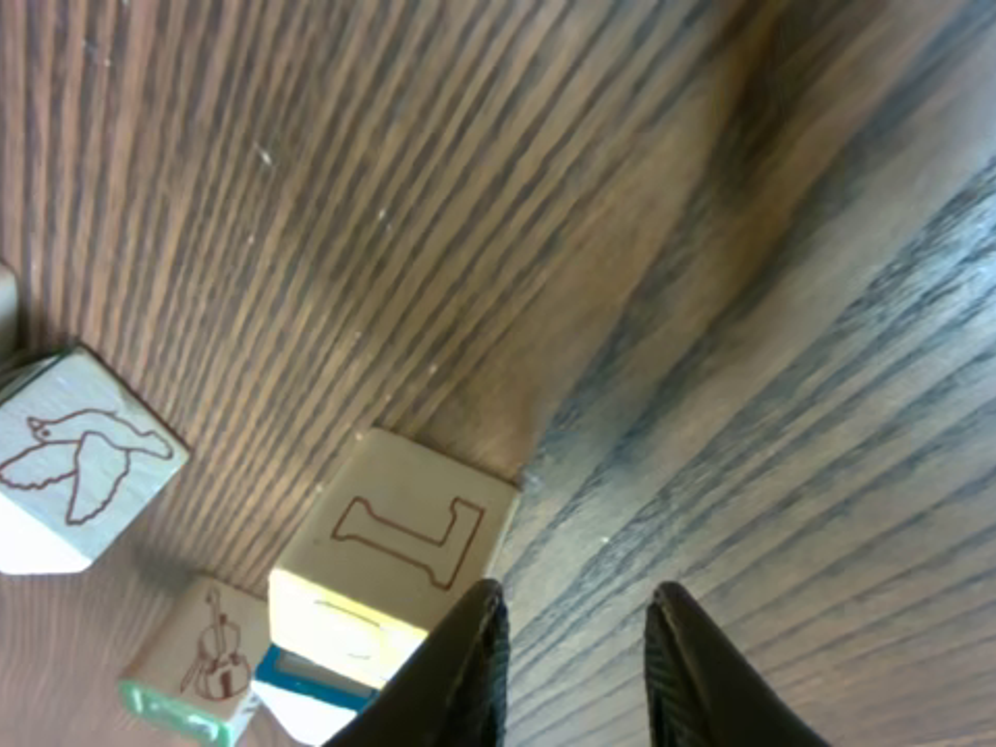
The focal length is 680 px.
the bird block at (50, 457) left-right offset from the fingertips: 9 cm left
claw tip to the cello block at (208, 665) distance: 13 cm
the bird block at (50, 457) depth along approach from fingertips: 3 cm
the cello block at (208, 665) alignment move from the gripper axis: 10 cm left / 7 cm down
